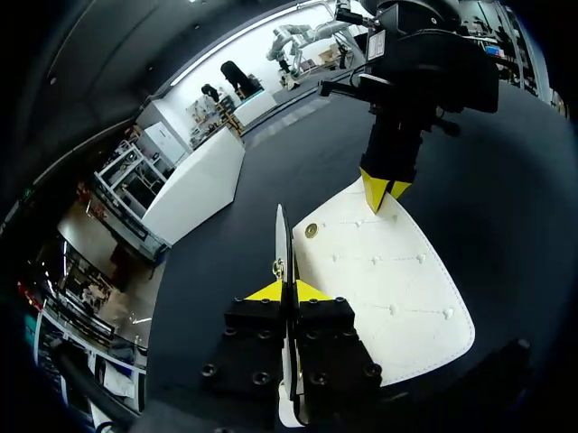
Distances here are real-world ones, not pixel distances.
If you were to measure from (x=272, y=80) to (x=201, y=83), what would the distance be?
6.641 feet

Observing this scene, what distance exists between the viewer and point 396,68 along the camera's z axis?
9.6cm

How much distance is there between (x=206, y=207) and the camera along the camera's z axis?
0.504 metres

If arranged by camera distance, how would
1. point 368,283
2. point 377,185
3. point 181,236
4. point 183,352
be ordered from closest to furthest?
point 368,283 → point 377,185 → point 183,352 → point 181,236

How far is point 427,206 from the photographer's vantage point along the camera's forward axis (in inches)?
7.80

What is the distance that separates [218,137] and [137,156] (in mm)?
4225

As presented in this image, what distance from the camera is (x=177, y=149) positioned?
441.1 centimetres

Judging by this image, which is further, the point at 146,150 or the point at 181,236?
the point at 146,150

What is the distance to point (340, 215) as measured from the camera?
0.204 m

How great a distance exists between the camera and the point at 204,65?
3684 mm

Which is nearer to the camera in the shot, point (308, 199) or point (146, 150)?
point (308, 199)

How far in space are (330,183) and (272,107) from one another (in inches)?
51.36

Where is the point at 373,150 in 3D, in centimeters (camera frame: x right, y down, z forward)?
(7.5, -5.8, 15.1)

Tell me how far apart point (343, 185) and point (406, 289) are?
8.96 inches

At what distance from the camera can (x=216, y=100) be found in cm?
431.1

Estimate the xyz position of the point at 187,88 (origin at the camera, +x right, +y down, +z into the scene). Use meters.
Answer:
(-2.928, -3.659, 4.058)

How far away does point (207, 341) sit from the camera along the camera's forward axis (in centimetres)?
23.9
